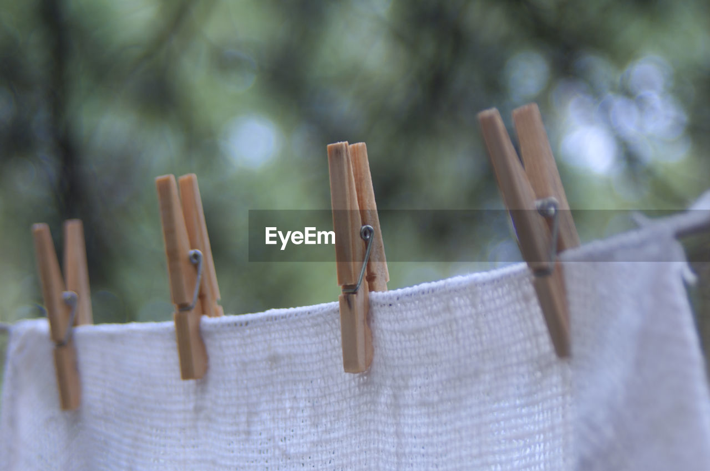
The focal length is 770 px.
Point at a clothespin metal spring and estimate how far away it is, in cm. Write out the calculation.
Position in the image: (547, 213)
Edges: (548, 276), (549, 196)
Apparent span = √((549 − 548)² + (276 − 196)²) = 80 px
Actual span ≈ 2.3 cm
Distance from the camera = focal length × actual span ÷ apparent span = 770 × 2.3 ÷ 80 = 22.1 cm
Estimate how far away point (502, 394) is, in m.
0.243
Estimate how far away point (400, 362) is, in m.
0.265
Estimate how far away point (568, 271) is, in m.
0.224
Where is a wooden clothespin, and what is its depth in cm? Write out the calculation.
Position in the image: (532, 209)
Edges: (512, 113), (568, 354)
Apparent span = √((568 − 512)² + (354 − 113)²) = 247 px
Actual span ≈ 7.2 cm
Distance from the camera = focal length × actual span ÷ apparent span = 770 × 7.2 ÷ 247 = 22.4 cm
